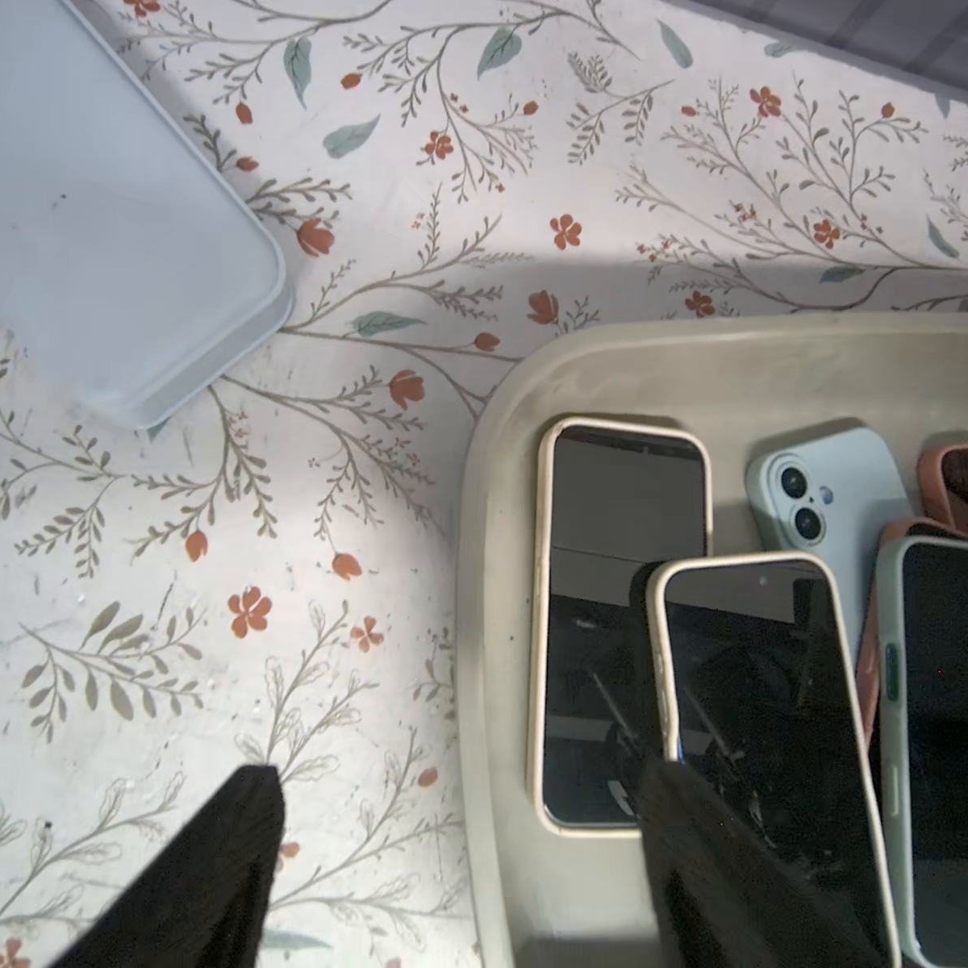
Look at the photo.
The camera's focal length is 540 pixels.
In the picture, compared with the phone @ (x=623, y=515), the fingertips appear lower.
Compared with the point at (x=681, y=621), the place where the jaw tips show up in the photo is lower.
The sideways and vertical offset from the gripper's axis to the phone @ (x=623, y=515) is 2.7in right and 0.9in down.
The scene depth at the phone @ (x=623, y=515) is 8.7in.
